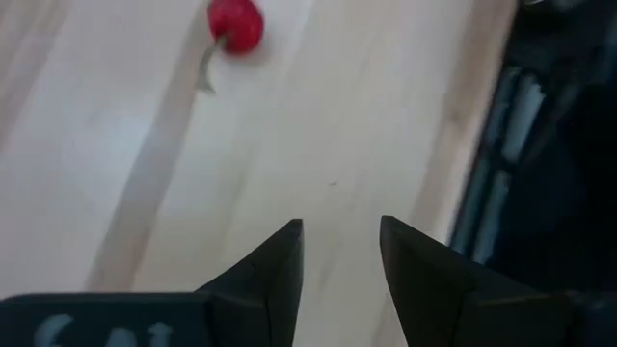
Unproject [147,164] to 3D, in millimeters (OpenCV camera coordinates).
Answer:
(-66, -5, 124)

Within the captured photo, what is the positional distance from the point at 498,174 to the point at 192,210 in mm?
146

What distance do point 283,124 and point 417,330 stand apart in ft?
0.305

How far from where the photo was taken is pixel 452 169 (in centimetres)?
15.1

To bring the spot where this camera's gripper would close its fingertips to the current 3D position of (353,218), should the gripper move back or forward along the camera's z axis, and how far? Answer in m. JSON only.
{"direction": "forward", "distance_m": 0.031}

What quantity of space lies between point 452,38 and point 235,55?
0.106m

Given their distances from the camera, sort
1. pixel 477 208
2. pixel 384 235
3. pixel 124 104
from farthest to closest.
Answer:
pixel 477 208 → pixel 124 104 → pixel 384 235

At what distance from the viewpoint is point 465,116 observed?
15.4cm

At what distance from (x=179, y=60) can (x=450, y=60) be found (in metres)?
0.126

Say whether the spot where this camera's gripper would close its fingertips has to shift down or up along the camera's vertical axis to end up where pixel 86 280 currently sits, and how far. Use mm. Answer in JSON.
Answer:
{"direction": "down", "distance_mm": 21}

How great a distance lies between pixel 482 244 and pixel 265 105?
0.405 feet

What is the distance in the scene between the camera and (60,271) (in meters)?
0.117

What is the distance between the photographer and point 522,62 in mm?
157

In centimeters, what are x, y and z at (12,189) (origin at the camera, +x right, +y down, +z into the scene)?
(-11.1, 0.5, 11.5)

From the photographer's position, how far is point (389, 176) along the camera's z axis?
145mm

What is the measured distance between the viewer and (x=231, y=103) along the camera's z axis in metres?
0.132

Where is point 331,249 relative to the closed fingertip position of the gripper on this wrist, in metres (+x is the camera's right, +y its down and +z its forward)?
(-0.002, 0.013, 0.029)

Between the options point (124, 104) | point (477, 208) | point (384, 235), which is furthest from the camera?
point (477, 208)

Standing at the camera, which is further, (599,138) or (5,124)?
(599,138)

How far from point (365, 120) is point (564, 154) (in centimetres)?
9.5

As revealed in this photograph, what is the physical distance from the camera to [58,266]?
0.383ft

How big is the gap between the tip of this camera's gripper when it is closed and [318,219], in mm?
29

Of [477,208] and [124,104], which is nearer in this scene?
[124,104]

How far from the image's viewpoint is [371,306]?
14.1 cm

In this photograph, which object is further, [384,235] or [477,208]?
[477,208]

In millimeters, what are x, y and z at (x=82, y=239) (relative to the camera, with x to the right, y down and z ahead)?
(-88, 24, 119)

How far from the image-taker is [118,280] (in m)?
0.121
